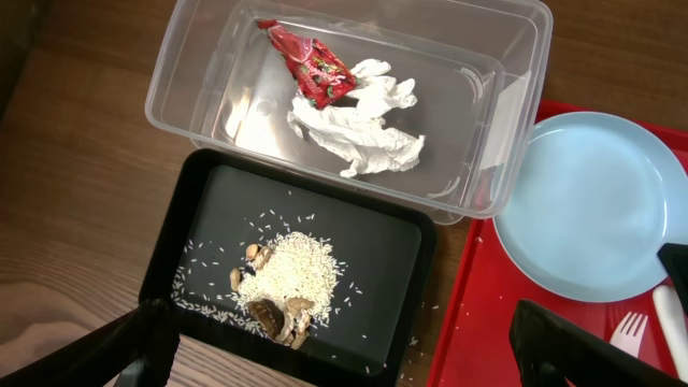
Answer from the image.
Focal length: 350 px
In this image, the depth of the spot at column 670, row 156 is roughly 13.1 inches.
The vector from the spot at column 670, row 156 to the spot at column 186, row 283 has a length of 20.1 inches.
Between the spot at column 30, row 201 and the spot at column 650, row 198, the distance is 27.3 inches.
The camera is separated from the spot at column 30, row 201 by 16.5 inches.
Seen from the camera, the spot at column 186, row 283 lies at a depth of 15.2 inches.
Between the spot at column 360, row 177 and the spot at column 31, row 133, the distance is 16.3 inches.
Seen from the camera, the spot at column 650, row 198 lies at a depth of 13.6 inches.
